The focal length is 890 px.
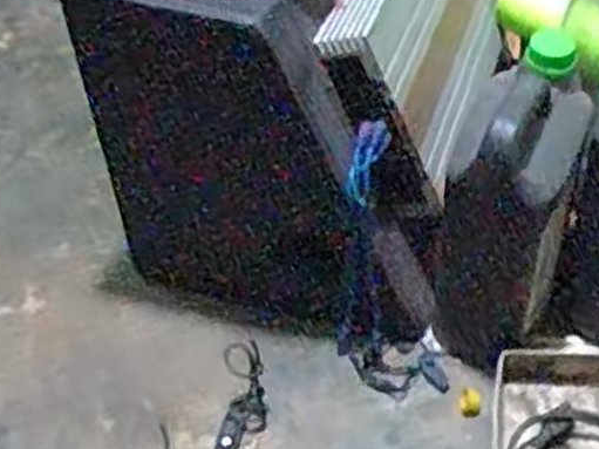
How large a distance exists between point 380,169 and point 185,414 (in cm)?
31.4

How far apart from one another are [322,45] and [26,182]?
0.536 m

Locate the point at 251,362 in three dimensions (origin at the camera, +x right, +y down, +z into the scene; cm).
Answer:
(-4.3, 13.5, 92.8)

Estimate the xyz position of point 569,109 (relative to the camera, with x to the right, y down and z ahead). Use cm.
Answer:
(27.3, -11.5, 86.9)

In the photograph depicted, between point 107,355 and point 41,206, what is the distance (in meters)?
0.242

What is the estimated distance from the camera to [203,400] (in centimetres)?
96.1

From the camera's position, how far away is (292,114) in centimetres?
88.1

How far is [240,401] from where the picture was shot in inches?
37.77

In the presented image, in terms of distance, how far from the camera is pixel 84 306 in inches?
42.01

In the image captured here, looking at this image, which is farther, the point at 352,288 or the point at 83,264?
the point at 83,264

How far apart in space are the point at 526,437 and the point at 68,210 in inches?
23.87

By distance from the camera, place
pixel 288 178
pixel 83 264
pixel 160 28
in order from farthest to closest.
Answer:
1. pixel 83 264
2. pixel 288 178
3. pixel 160 28

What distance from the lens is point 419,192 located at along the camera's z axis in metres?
0.929

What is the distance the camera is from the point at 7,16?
4.604 feet

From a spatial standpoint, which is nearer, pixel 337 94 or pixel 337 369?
pixel 337 94

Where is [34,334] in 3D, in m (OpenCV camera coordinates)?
(-0.283, 0.116, 1.072)

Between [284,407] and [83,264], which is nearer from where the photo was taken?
[284,407]

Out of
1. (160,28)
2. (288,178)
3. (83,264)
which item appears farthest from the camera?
(83,264)

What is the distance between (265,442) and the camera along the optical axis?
0.953 m

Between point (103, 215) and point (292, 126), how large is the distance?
1.071 feet

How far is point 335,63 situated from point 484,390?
0.384m

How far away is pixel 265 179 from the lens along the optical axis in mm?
944

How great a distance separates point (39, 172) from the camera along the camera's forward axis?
1.203m
